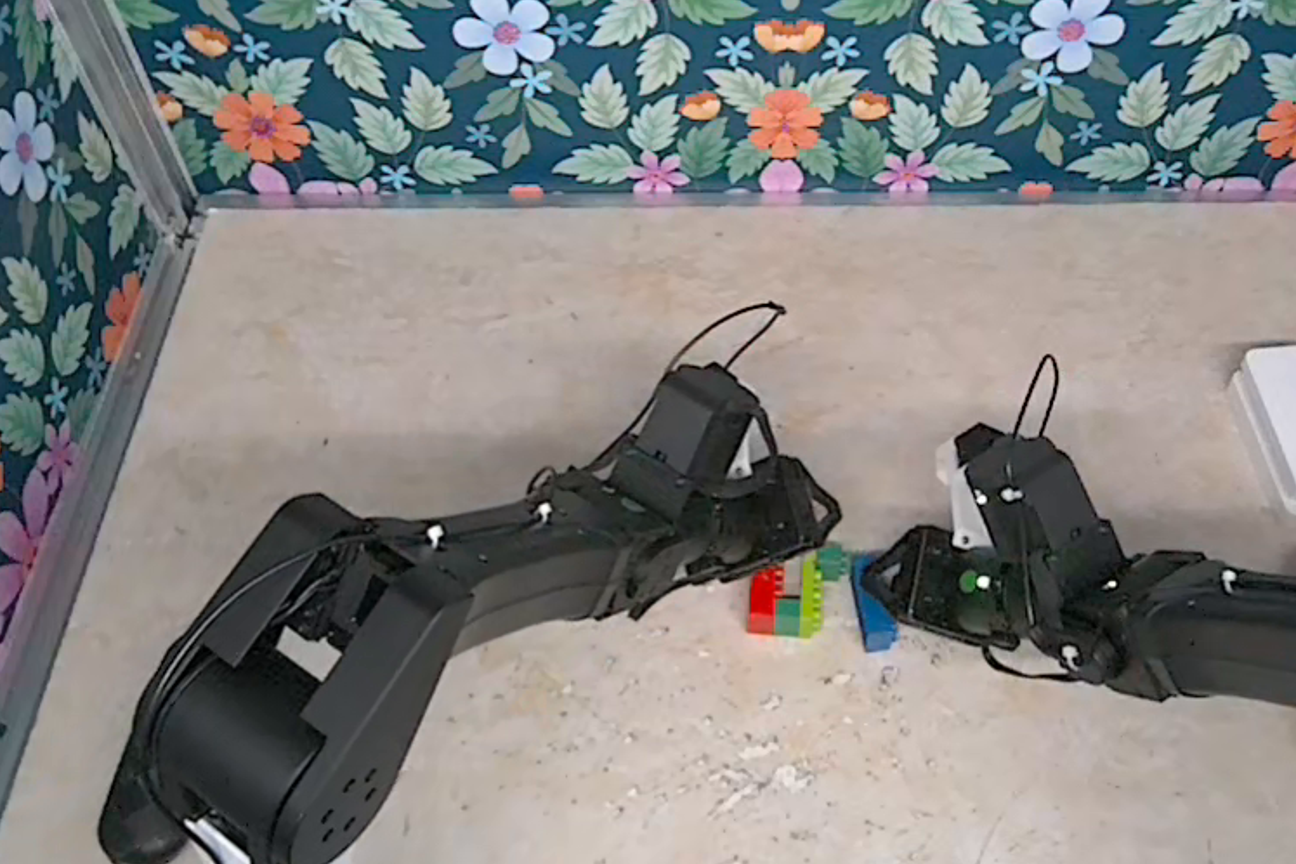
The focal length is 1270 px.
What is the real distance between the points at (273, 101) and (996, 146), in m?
0.680
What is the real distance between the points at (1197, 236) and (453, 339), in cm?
70.3
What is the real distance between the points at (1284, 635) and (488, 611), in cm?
36.5
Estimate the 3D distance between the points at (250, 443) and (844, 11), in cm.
62.2
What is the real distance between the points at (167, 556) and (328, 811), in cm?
56.7
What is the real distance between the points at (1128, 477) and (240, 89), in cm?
85.3
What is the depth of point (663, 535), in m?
0.728
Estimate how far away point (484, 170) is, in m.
1.241
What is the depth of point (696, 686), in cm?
91.9
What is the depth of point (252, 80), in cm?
115.1
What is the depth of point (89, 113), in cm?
112.4
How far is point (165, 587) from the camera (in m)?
0.970
